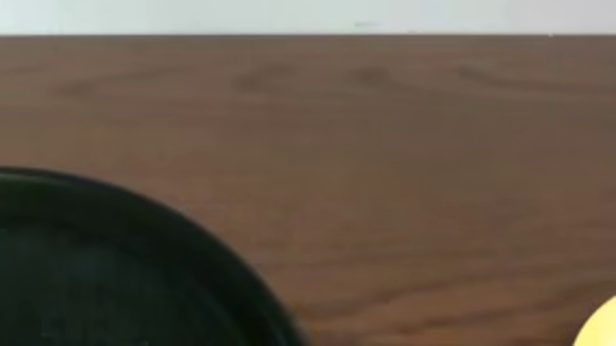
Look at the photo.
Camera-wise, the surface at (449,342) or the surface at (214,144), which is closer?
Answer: the surface at (449,342)
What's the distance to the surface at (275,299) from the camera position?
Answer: 12.9 inches
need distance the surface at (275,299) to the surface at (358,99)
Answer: 9.0 inches
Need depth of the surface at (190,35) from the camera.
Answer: 23.7 inches
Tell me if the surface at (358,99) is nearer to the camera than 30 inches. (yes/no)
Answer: yes
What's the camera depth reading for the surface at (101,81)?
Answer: 20.6 inches
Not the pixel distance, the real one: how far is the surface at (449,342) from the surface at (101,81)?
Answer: 12.8 inches
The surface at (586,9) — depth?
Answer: 24.7 inches
